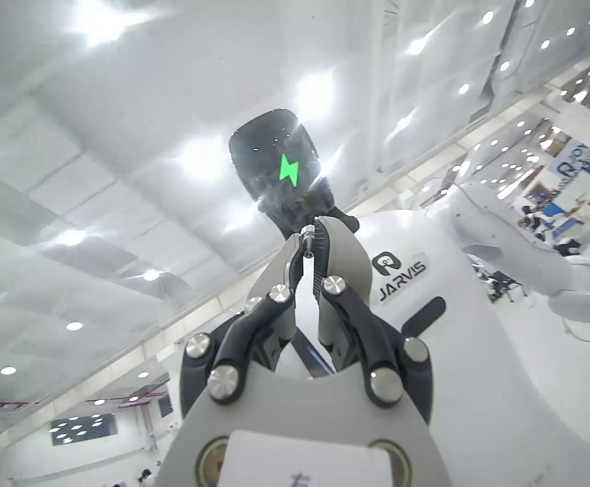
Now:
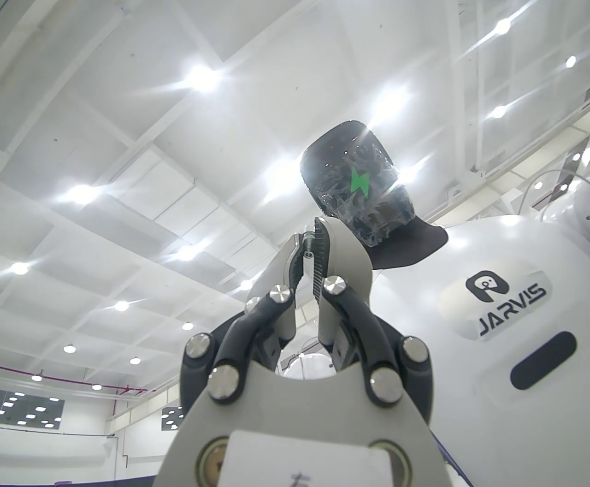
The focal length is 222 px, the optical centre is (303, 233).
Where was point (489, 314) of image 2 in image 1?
[387, 285]
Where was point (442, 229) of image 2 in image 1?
[355, 219]
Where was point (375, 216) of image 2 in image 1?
[301, 204]
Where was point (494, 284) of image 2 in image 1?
[391, 262]
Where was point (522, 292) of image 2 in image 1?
[409, 268]
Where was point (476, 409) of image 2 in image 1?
hidden
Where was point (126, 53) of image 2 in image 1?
out of view
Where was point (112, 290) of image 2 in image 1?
out of view
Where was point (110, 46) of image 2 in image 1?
out of view
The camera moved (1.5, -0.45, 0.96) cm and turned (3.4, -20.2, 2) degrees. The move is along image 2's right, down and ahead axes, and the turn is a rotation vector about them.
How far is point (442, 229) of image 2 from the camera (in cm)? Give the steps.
In image 1: (355, 219)
Lens distortion: small
Corrected for the turn = (355, 219) rotated by (-3.4, 20.2, -2) degrees = (449, 227)
Shift in x = 449 - 442 = 7 px, too small to triangulate
Estimated depth ≈ 33.2 cm
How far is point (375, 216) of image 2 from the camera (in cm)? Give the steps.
In image 1: (301, 204)
Lens distortion: small
Corrected for the turn = (301, 204) rotated by (-3.4, 20.2, -2) degrees = (381, 215)
Shift in x = 381 - 375 = 6 px, too small to triangulate
Estimated depth ≈ 35.8 cm
